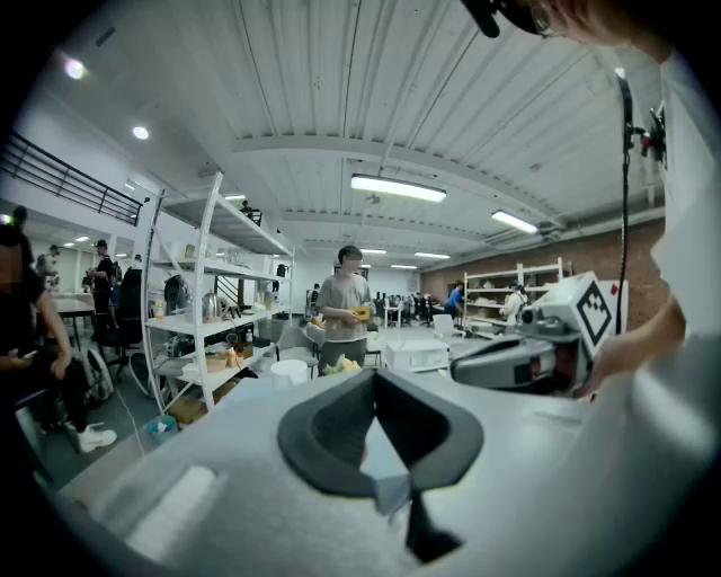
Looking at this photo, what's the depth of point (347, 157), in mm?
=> 1538 mm
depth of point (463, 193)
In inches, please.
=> 91.4 in
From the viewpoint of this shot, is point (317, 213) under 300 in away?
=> Yes
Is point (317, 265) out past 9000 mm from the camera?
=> No
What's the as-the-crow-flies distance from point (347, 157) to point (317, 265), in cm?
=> 457.2 cm
